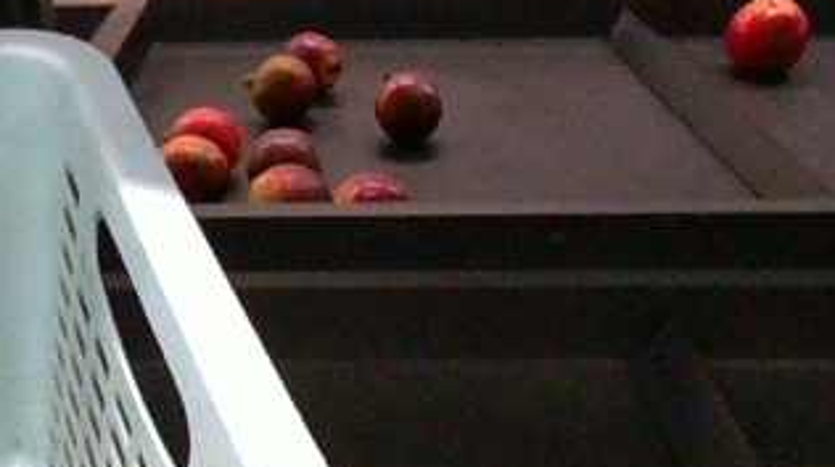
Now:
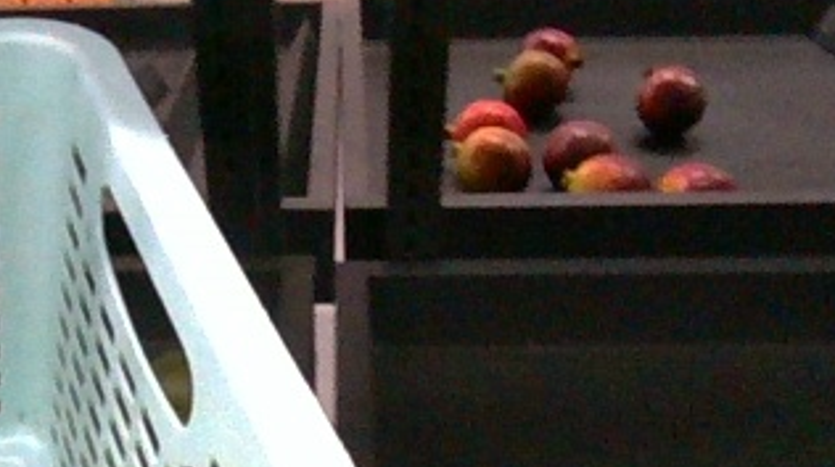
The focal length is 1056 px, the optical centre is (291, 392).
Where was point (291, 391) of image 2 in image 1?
[295, 446]
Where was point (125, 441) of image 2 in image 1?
out of view
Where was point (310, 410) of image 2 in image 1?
out of view
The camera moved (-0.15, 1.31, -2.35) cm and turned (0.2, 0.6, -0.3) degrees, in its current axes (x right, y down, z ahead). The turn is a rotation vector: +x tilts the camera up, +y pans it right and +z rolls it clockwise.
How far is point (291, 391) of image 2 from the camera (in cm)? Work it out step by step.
Same point in image 1: (295, 446)
Lens distortion: small
Corrected for the turn = (295, 446) rotated by (-0.2, -0.6, 0.3) degrees = (284, 450)
Shift in y = 450 - 391 = 59 px
Pixels from centre = 450 - 392 = 58 px
Depth = (focal length · move down - pixels from centre · move ahead) / shift = (1056 · 1.31 - 58 · (-2.35)) / 59 = (1383.36 - (-136.3)) / 59 = 1519.66 / 59 = 25.8 cm
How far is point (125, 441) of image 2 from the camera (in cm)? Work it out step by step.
Same point in image 1: out of view, so can't triangulate
Estimated depth ≈ 35.9 cm
